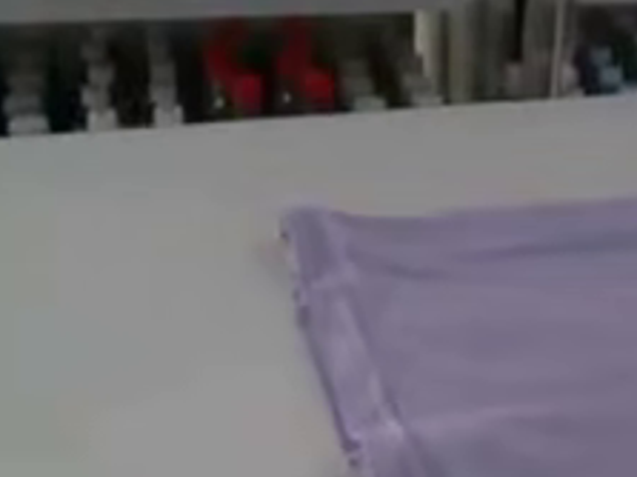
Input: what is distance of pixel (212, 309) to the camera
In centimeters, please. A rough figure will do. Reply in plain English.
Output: From the viewpoint of this photo, pixel (212, 309) is 39 centimeters away.
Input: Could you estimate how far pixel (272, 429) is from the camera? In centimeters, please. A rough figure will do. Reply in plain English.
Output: Measured from the camera, pixel (272, 429) is 33 centimeters away.
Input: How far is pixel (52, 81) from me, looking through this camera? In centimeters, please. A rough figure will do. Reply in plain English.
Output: Measured from the camera, pixel (52, 81) is 120 centimeters away.
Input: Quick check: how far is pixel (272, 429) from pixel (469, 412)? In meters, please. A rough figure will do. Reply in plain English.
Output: The vector from pixel (272, 429) to pixel (469, 412) has a length of 0.07 meters.
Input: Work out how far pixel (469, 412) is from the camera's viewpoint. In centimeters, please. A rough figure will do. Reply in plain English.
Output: In this image, the depth of pixel (469, 412) is roughly 33 centimeters.
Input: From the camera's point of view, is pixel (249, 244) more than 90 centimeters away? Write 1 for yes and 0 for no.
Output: 0
